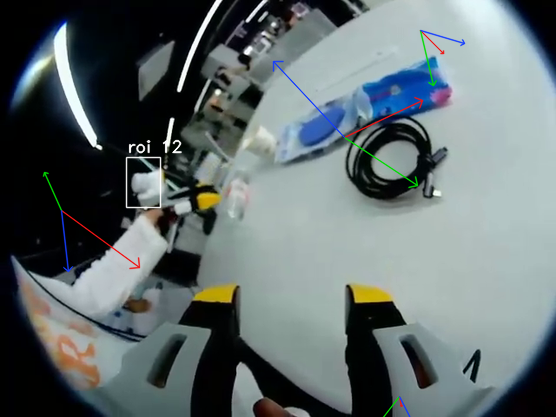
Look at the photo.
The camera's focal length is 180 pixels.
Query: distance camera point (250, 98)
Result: 2.994 m
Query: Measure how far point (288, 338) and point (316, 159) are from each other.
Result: 0.280 m
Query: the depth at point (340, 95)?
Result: 0.324 m
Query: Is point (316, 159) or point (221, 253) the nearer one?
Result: Point (316, 159)
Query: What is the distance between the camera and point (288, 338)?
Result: 0.197 m
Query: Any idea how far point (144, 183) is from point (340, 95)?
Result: 0.435 m
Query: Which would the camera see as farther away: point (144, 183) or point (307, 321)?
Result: Point (144, 183)
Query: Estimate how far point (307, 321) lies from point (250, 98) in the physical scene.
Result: 3.570 m
